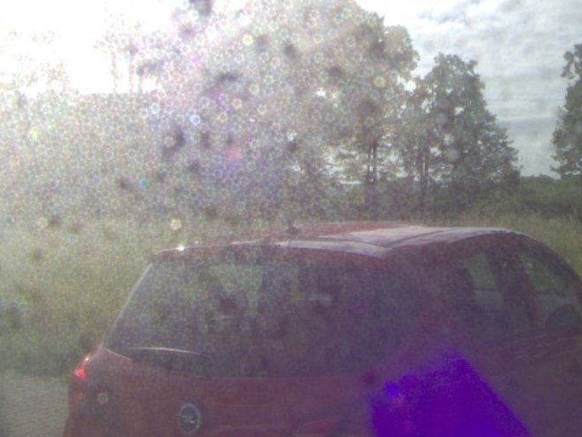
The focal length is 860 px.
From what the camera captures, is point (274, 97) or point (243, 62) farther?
point (243, 62)

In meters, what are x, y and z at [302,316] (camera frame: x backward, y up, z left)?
(-4.19, -0.46, -0.06)

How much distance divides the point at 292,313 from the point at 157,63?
53071mm

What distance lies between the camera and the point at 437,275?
3.06 m

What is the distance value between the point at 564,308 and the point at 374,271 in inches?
61.5

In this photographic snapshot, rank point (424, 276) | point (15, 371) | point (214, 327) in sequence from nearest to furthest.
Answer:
point (424, 276) → point (214, 327) → point (15, 371)

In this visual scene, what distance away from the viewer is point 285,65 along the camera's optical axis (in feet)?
195

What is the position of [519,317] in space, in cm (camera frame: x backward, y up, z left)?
(-365, -40, -97)

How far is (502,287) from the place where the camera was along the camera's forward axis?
3.67 meters

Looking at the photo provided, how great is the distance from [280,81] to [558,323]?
49.4 metres

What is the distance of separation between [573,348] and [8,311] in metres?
7.54

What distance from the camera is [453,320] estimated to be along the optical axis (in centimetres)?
304

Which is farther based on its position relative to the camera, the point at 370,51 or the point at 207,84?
the point at 207,84

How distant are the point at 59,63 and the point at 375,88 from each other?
106 ft

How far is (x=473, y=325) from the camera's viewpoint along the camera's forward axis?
316 cm

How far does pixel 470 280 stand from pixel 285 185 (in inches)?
2256

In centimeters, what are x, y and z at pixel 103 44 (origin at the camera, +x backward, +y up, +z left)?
(-5410, 1052, 1177)

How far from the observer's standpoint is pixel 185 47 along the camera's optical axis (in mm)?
55709

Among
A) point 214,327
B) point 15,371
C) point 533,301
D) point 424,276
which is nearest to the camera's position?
point 424,276

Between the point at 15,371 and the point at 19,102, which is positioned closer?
the point at 15,371

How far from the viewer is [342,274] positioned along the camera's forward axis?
302 cm

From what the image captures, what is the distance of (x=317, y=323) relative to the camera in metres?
4.12

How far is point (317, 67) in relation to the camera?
196ft
